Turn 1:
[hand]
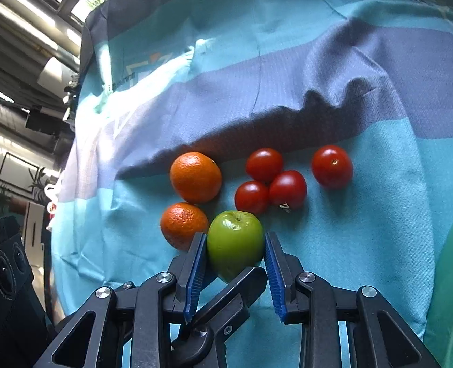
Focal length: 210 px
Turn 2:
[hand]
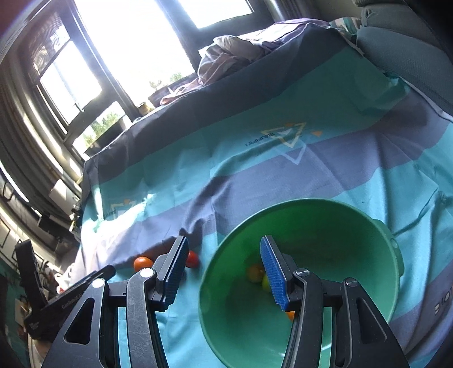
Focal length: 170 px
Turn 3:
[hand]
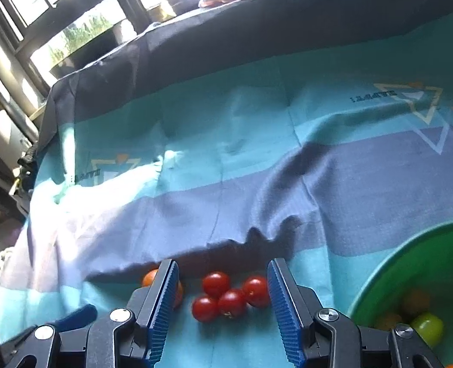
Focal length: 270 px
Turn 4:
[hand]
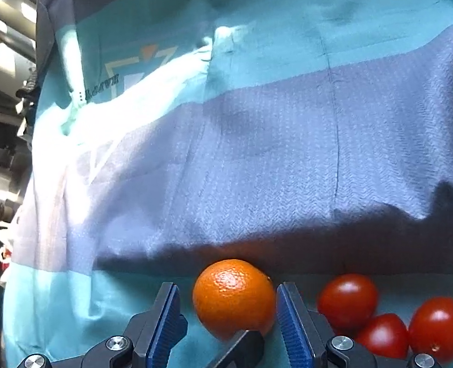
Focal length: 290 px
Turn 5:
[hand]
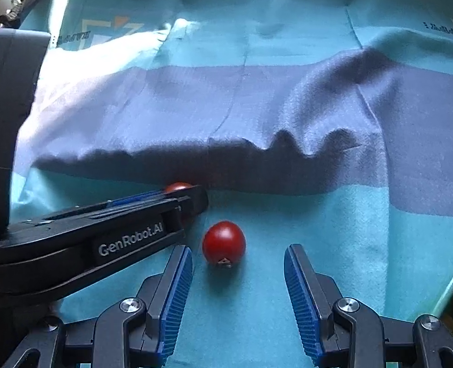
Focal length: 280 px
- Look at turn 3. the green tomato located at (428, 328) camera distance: 13.2 cm
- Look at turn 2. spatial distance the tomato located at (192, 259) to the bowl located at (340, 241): 22.2 cm
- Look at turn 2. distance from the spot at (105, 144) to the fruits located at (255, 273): 150.3 cm
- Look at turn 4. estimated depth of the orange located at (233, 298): 12.4 cm
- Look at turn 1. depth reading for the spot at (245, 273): 9.6 cm
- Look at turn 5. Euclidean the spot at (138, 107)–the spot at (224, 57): 10.6 cm
